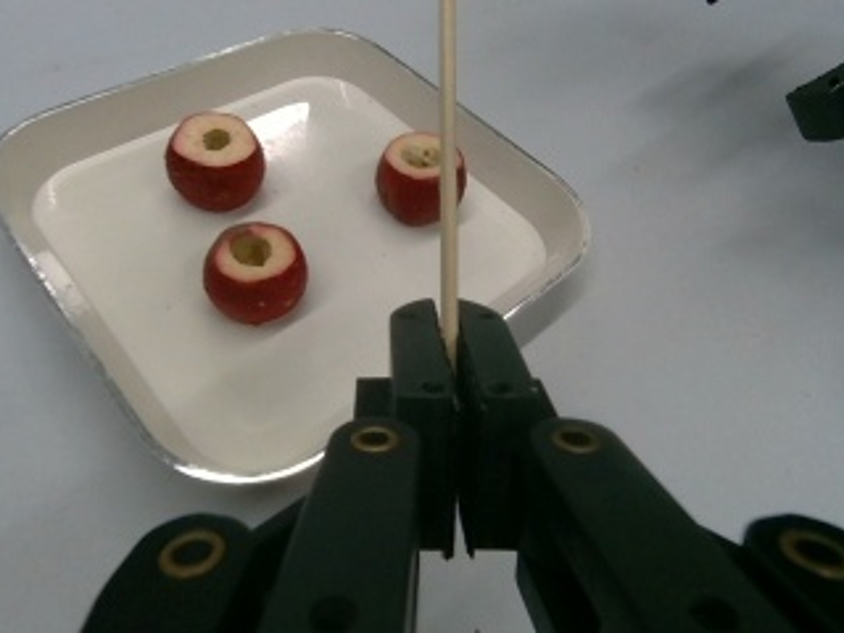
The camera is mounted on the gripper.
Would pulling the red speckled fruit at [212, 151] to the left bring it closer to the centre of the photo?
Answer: no
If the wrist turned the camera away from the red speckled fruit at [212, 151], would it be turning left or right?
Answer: right
